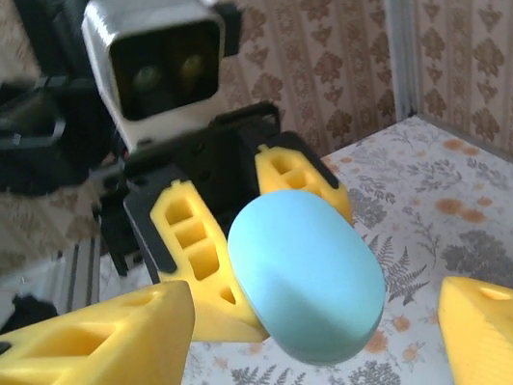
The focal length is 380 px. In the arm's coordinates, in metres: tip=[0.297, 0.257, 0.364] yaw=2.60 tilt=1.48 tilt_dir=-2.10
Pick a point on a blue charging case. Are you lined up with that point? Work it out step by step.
Blue charging case: pixel (311, 281)
Spot straight below the gripper: (331, 351)
Error right in the image ≈ -0.004 m
Error up in the image ≈ 0.016 m
Image right, in the arm's axes = (cos(yaw), sin(yaw)) = (cos(2.60), sin(2.60)) = (-0.857, 0.516)
Image up, in the arm's axes = (-sin(yaw), cos(yaw)) = (-0.516, -0.857)
Move = error right * image right + error up * image up = -0.004 * (-0.857, 0.516) + 0.016 * (-0.516, -0.857) = (-0.005, -0.016) m
New position = tip + move = (0.297, 0.257) + (-0.005, -0.016) = (0.292, 0.241) m
Length of the move = sqrt((-0.005)^2 + (-0.016)^2) = 0.017 m
Lined up (within 0.02 m)? 0.017 < 0.02, so yes
